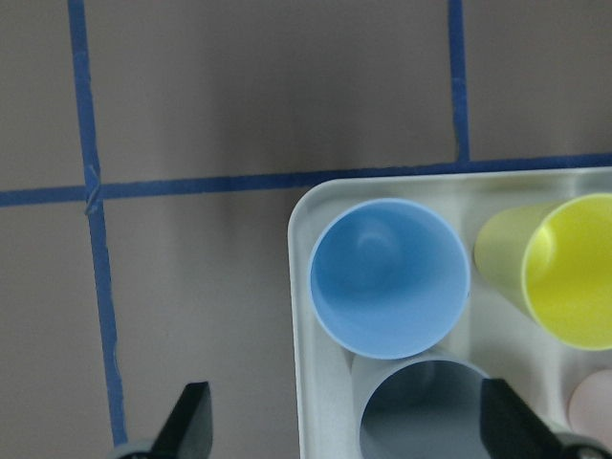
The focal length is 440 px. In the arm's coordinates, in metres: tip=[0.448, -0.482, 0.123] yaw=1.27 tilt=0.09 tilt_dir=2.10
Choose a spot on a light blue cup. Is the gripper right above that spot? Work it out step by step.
Light blue cup: pixel (389, 270)
Where the gripper would land: (317, 310)
Error right in the picture ≈ 0.047 m
Error up in the picture ≈ 0.026 m
Picture right, in the arm's axes = (cos(yaw), sin(yaw)) = (cos(1.27), sin(1.27)) = (0.296, 0.955)
Picture up, in the arm's axes = (-sin(yaw), cos(yaw)) = (-0.955, 0.296)
Move = error right × picture right + error up × picture up = 0.047 × (0.296, 0.955) + 0.026 × (-0.955, 0.296) = (-0.011, 0.053) m
New position = tip + move = (0.448, -0.482) + (-0.011, 0.053) = (0.437, -0.429) m
Distance to move = √((-0.011)² + 0.053²) = 0.054 m
Lined up (within 0.02 m)? 0.054 ≥ 0.02, so no
